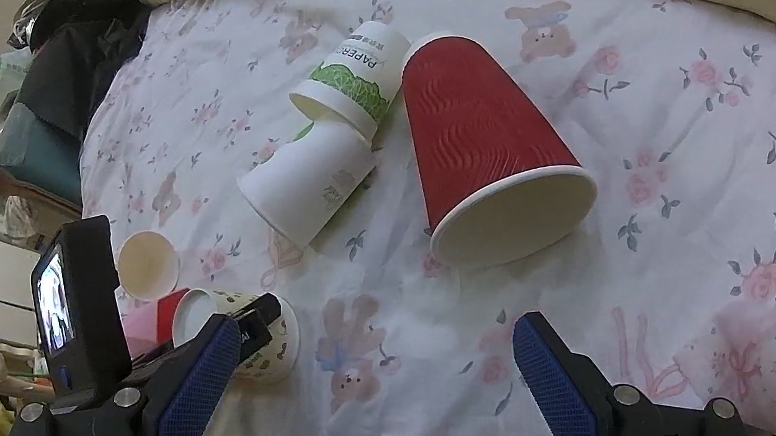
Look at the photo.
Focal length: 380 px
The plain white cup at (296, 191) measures 55 mm across.
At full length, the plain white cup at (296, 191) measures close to 81 mm.
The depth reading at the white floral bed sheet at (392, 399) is 206 mm.
